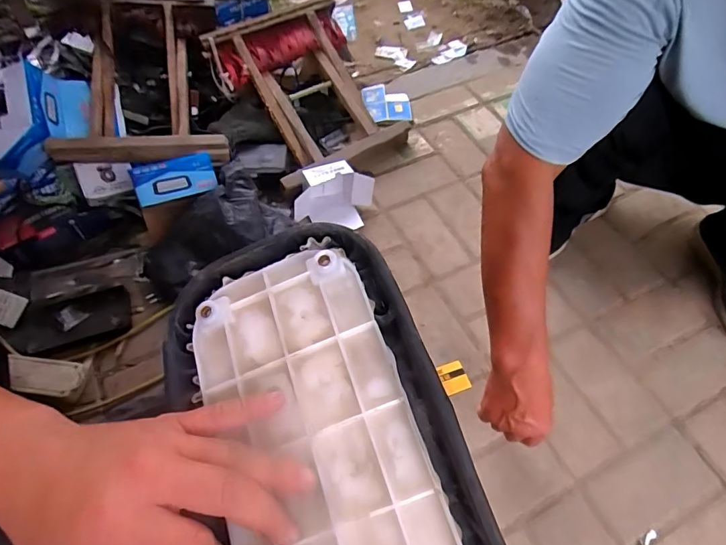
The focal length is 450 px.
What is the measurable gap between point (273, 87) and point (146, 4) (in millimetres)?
337

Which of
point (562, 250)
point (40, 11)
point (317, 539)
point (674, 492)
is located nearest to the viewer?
point (317, 539)

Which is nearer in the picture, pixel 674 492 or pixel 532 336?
pixel 532 336

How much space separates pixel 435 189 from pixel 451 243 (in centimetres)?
16.3

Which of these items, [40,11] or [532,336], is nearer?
[532,336]

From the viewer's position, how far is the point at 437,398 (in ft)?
0.829

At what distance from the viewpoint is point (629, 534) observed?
0.615 metres

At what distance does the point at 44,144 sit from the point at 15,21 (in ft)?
1.472

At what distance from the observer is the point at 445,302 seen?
83.5cm

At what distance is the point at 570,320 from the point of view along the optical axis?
0.799 metres

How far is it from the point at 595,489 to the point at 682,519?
0.116 meters

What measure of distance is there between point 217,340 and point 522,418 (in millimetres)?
421

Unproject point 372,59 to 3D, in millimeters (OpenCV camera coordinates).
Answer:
(27, -635, 1356)

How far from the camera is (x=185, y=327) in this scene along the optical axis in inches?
12.13

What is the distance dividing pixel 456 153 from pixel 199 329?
34.72 inches

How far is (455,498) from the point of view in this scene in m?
0.234

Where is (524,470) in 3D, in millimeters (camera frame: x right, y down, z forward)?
(238, 293, 663)

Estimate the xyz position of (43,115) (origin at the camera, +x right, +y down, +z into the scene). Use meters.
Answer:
(-0.605, -0.297, 0.862)

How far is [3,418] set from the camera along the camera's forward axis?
25.5 cm

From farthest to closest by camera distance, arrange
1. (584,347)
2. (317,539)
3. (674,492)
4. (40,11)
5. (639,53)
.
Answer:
1. (40,11)
2. (584,347)
3. (674,492)
4. (639,53)
5. (317,539)

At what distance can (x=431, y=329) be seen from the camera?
2.597 feet

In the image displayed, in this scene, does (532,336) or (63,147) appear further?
(63,147)

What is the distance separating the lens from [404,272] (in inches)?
33.78
